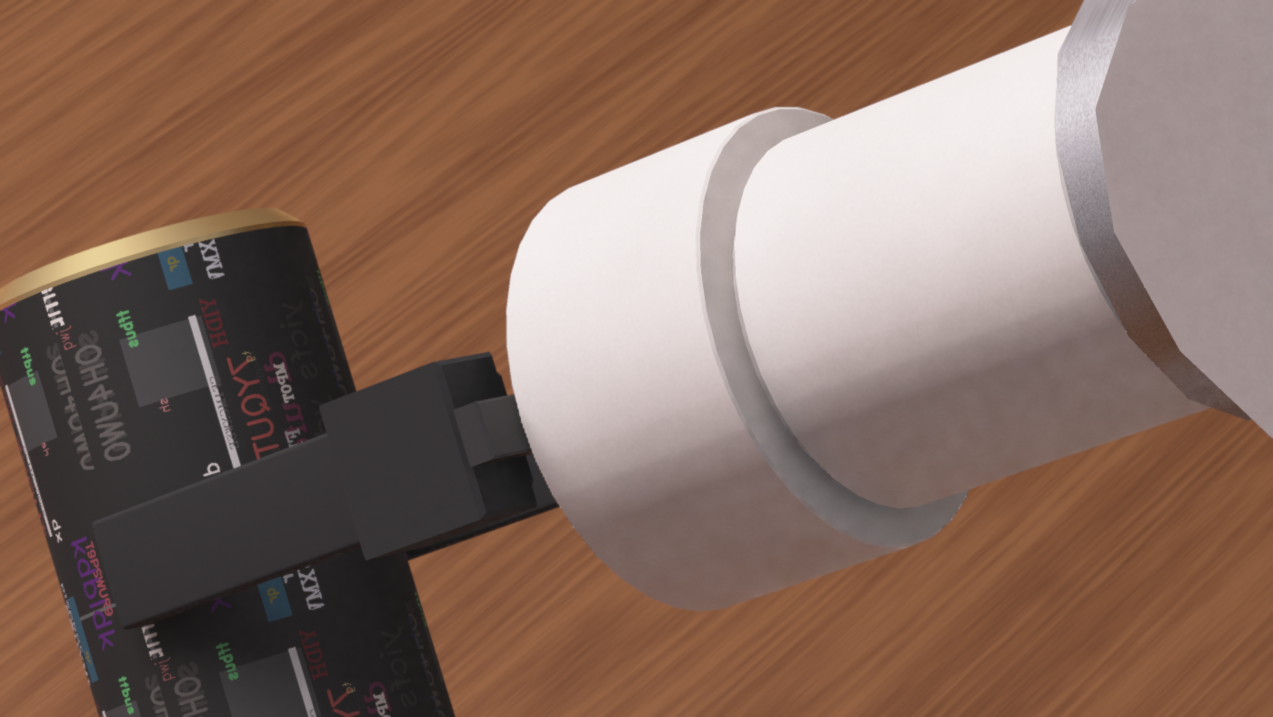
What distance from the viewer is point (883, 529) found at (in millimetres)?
899

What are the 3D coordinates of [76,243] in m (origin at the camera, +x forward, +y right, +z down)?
(1.628, -0.178, -0.037)

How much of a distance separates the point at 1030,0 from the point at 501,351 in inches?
10.14

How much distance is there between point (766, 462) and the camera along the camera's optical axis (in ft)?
2.882

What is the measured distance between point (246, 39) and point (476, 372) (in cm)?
82.4

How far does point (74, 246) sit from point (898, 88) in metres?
0.277

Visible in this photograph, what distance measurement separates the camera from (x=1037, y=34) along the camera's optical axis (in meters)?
1.713

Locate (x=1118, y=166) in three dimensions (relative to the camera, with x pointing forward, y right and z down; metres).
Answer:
(0.818, 0.077, -0.031)

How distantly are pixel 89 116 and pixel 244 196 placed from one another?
70 millimetres

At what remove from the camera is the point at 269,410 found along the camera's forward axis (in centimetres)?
97.3

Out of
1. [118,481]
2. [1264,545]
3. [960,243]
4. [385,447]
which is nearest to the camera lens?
[960,243]

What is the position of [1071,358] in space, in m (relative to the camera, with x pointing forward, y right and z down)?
(0.849, 0.072, 0.000)

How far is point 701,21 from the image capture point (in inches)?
67.76

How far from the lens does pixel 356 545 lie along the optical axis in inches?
36.56

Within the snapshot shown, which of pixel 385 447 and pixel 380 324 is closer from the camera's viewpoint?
pixel 385 447

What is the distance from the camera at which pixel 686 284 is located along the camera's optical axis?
880mm

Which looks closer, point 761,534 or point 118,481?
point 761,534

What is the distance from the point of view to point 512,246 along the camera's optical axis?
162.3 centimetres

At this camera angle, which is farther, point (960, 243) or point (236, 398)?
point (236, 398)

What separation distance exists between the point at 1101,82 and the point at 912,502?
0.320 ft

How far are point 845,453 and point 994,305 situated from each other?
0.046m

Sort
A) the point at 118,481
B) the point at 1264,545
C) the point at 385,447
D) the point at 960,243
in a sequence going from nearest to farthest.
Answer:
1. the point at 960,243
2. the point at 385,447
3. the point at 118,481
4. the point at 1264,545

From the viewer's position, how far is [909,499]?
0.894 meters
